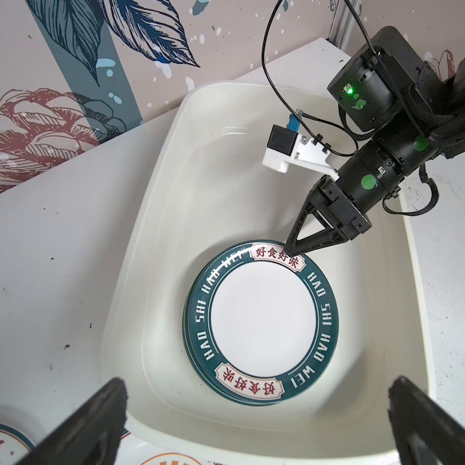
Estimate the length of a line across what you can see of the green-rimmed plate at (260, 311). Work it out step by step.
Real span: about 18.3 cm
Edge pixels: (190, 289), (330, 358)
Apparent span = sqrt((330 - 190)^2 + (358 - 289)^2) = 156 px
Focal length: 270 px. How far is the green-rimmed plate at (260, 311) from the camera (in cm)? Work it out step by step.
Distance from the camera = focal length * real span / apparent span = 270 * 18.3 / 156 = 31.7 cm
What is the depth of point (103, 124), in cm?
46.7
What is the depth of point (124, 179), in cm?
44.3
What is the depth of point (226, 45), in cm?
54.0
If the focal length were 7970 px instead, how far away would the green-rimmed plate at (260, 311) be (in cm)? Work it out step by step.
Distance from the camera = focal length * real span / apparent span = 7970 * 18.3 / 156 = 934.9 cm
